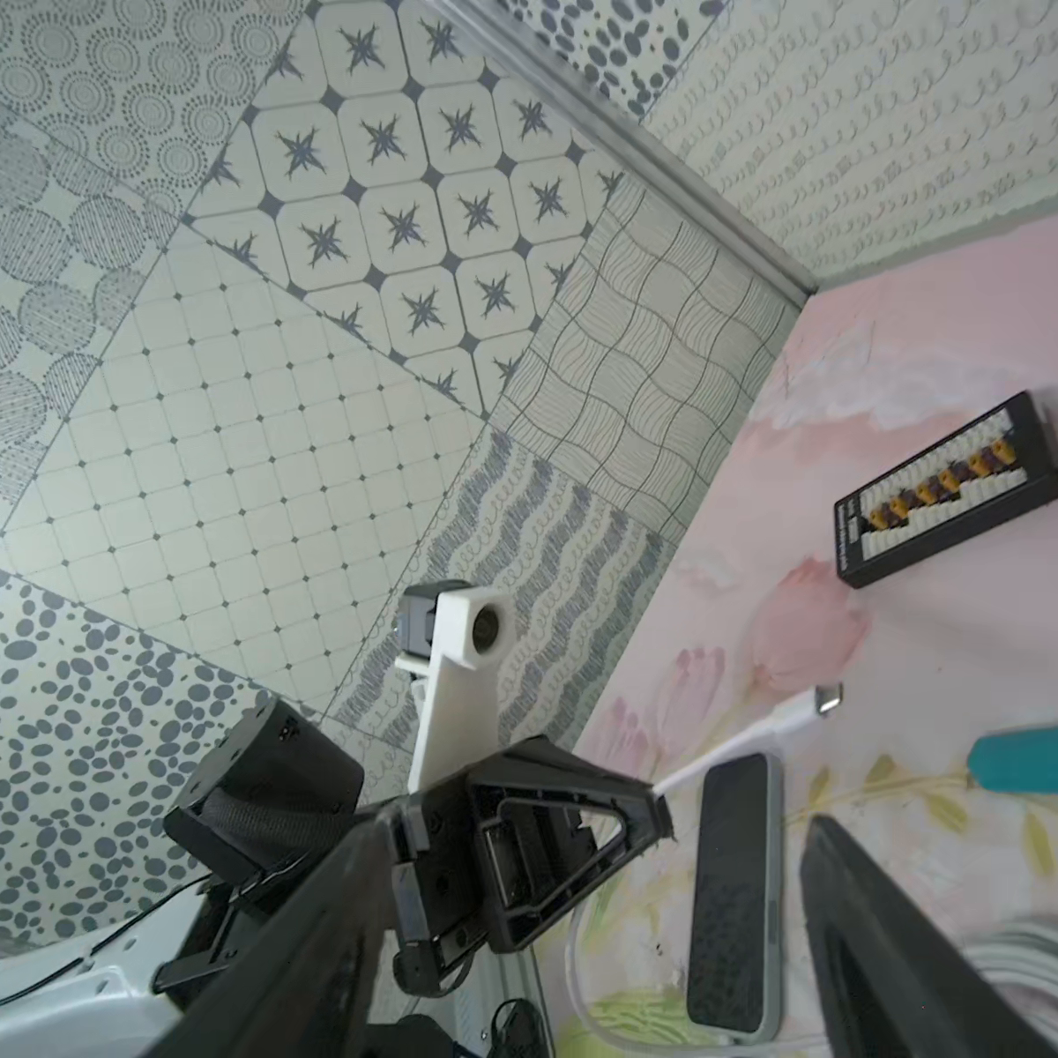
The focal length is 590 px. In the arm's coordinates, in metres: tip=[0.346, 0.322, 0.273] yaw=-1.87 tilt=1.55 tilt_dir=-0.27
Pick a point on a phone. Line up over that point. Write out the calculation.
Phone: at (733, 994)
Where the gripper would land: right of the picture
Offset right in the picture ≈ -0.194 m
Offset up in the picture ≈ 0.120 m
Picture right, in the arm's axes = (cos(yaw), sin(yaw)) = (cos(-1.87), sin(-1.87)) = (-0.295, -0.956)
Picture up, in the arm's axes = (-sin(yaw), cos(yaw)) = (0.956, -0.295)
Move = offset right × picture right + offset up × picture up = -0.194 × (-0.295, -0.956) + 0.120 × (0.956, -0.295) = (0.172, 0.150) m
Target = tip + move = (0.346, 0.322) + (0.172, 0.150) = (0.518, 0.472) m
Length of the move = √(0.172² + 0.150²) = 0.228 m
Lined up to begin with (within 0.02 m)? 0.228 ≥ 0.02, so no
